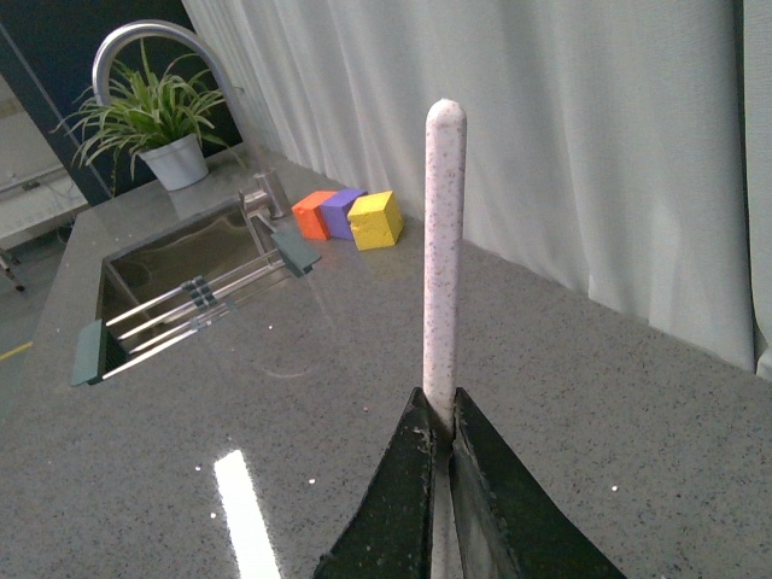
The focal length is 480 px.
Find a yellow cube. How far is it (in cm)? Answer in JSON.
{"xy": [376, 222], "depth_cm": 67.6}
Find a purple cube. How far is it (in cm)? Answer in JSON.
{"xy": [335, 208], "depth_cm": 71.7}
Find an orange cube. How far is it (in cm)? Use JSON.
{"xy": [306, 210], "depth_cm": 75.5}
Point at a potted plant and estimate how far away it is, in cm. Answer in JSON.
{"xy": [153, 120], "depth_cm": 117.5}
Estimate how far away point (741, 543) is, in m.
0.269
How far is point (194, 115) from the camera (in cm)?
122.5
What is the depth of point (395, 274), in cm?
63.1
